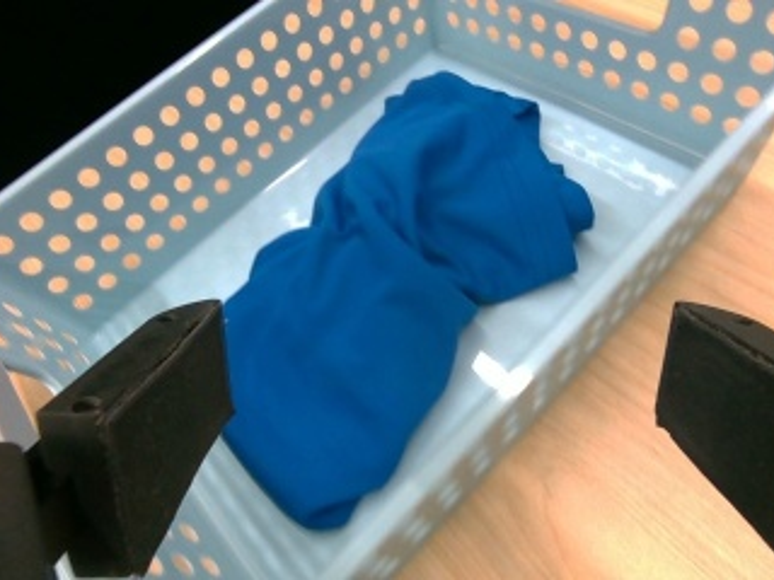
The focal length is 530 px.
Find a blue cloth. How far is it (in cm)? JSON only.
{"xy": [448, 211], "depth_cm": 22.6}
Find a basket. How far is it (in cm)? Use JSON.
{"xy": [124, 230], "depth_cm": 25.3}
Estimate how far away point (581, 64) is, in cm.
26.1
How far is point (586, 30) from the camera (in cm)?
24.7
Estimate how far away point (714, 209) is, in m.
0.21
